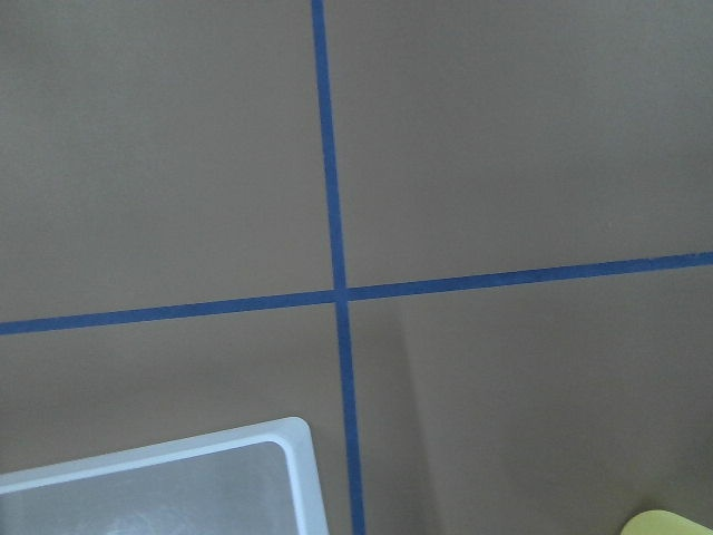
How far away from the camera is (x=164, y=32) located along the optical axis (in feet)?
1.401

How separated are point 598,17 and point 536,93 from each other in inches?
3.07

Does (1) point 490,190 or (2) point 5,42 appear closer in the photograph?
(1) point 490,190

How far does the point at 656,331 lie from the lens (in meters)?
0.380

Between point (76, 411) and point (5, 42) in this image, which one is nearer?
point (76, 411)

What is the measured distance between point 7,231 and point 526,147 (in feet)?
1.381

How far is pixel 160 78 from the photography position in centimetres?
42.4

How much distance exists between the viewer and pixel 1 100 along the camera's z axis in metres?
0.432

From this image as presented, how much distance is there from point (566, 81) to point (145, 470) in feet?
1.445

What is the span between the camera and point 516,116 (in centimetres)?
40.1

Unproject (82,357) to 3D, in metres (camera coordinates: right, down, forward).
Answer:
(-0.216, 0.068, 0.408)

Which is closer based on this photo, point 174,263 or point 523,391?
point 523,391

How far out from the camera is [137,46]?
1.403 feet

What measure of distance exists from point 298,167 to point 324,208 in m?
0.040

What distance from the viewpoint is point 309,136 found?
16.19 inches

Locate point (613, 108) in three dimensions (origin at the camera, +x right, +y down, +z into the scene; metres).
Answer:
(0.196, -0.124, 0.396)

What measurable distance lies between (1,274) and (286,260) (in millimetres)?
234

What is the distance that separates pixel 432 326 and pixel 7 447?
1.139 ft

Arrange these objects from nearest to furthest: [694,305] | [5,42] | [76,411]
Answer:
[694,305]
[76,411]
[5,42]

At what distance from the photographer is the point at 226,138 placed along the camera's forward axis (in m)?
0.416

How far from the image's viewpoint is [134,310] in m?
0.409

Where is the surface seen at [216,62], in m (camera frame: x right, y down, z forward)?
(-0.114, -0.169, 0.422)

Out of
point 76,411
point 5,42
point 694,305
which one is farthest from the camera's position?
point 5,42
